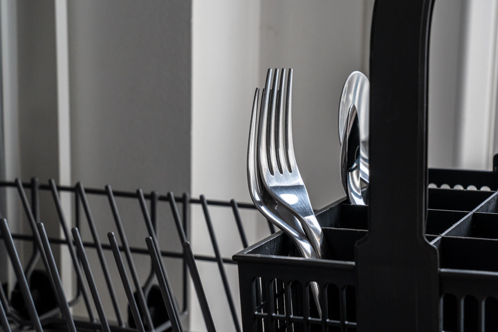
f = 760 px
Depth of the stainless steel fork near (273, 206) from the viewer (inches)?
12.5 in
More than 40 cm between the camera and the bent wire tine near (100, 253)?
yep
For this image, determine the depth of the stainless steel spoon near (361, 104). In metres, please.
0.416 m
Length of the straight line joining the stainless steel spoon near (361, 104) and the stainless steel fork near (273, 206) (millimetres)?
122 mm
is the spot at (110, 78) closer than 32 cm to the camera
nope
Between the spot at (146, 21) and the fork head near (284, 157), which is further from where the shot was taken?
the spot at (146, 21)
